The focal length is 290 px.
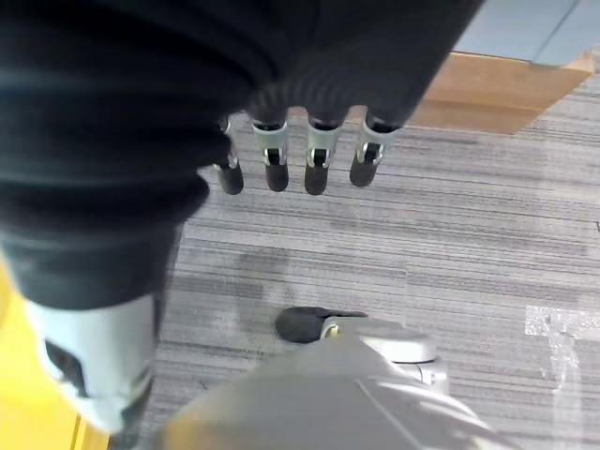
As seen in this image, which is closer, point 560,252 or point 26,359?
point 26,359

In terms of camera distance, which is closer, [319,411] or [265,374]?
[319,411]

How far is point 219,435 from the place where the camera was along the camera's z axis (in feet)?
0.422

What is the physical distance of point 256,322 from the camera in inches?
23.25

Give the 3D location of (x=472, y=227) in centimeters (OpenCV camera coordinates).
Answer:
(38.7, -2.4, 61.5)

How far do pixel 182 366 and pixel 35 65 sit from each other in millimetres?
633

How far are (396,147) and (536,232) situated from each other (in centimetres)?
33.5

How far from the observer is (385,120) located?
117 millimetres

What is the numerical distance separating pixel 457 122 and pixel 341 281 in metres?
0.422

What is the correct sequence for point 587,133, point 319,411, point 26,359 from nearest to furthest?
point 319,411
point 26,359
point 587,133

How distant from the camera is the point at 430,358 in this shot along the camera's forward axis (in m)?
0.316

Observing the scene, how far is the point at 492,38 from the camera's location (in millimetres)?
449

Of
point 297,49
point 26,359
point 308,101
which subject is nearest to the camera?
point 297,49

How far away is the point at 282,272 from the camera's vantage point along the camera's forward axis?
1.995 feet

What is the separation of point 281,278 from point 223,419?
0.469m

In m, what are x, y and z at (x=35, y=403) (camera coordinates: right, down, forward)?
(-0.331, 0.218, 0.388)

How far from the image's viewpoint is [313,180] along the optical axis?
0.741 ft

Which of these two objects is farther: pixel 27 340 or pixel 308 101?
pixel 27 340

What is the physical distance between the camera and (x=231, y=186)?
0.738ft

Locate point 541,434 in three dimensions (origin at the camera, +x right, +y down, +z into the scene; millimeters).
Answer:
(473, 363, 540)

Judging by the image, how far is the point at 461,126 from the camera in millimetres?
642

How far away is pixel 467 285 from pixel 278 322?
38.2 cm

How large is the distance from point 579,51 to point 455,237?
0.345 metres
